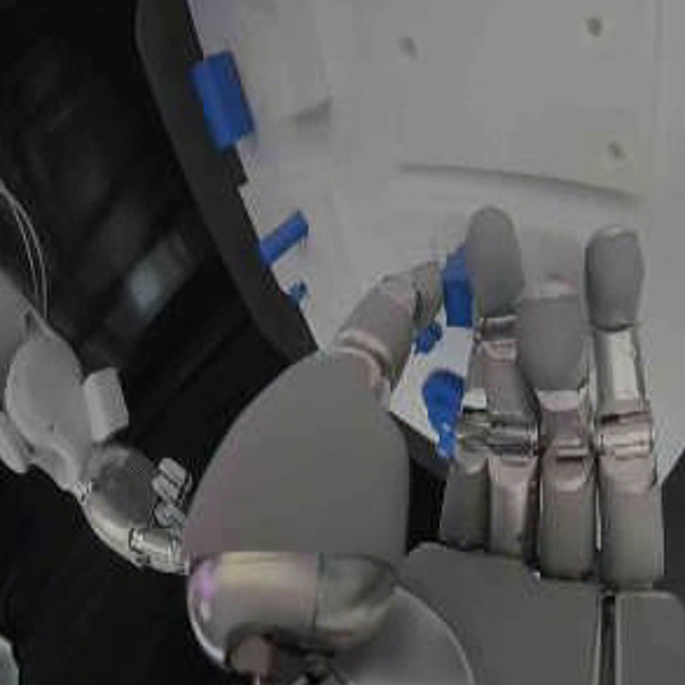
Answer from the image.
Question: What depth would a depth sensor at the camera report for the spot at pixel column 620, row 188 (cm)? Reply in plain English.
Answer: Judging by eye, the spot at pixel column 620, row 188 is 6.7 centimetres from the camera.

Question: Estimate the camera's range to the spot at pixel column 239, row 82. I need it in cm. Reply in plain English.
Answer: The camera is separated from the spot at pixel column 239, row 82 by 22.4 centimetres.

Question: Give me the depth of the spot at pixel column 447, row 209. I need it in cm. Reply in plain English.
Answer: The camera is separated from the spot at pixel column 447, row 209 by 13.4 centimetres.

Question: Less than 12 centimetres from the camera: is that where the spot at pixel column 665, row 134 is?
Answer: Yes

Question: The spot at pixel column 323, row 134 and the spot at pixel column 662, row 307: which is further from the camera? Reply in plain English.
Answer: Given the spot at pixel column 323, row 134 and the spot at pixel column 662, row 307, the farther one from the lens is the spot at pixel column 323, row 134.

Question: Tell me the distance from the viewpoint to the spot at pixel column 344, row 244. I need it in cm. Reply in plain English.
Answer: The distance from the camera to the spot at pixel column 344, row 244 is 22.5 centimetres.

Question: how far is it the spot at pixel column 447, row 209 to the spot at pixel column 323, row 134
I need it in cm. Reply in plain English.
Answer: The actual distance between the spot at pixel column 447, row 209 and the spot at pixel column 323, row 134 is close to 9.2 centimetres.

